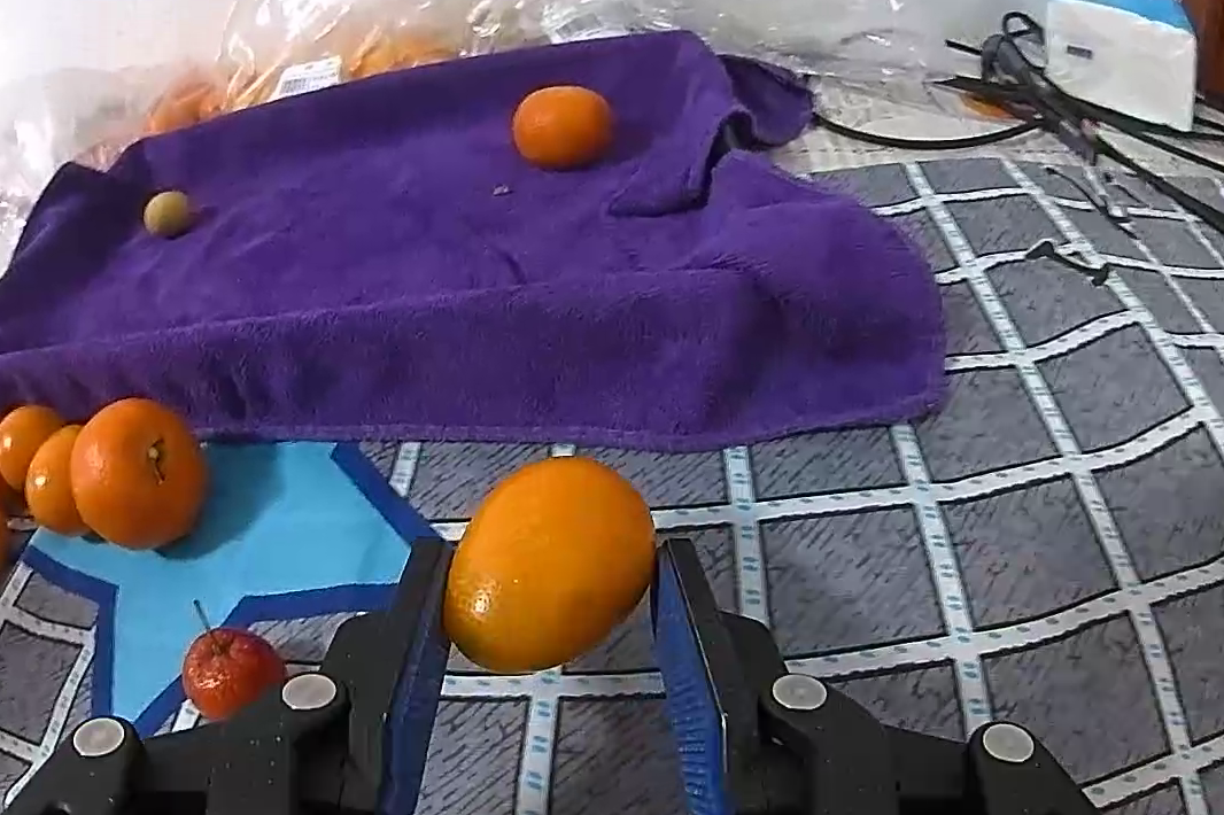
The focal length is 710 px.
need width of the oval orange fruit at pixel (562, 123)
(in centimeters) 4.1cm.
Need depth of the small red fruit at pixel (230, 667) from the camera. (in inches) 5.0in.
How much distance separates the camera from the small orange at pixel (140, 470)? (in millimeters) 161mm.
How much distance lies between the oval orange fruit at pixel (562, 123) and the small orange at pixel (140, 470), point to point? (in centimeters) 19.6cm.
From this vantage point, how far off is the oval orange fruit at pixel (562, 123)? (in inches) 10.4in.
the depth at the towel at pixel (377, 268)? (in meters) 0.248m.
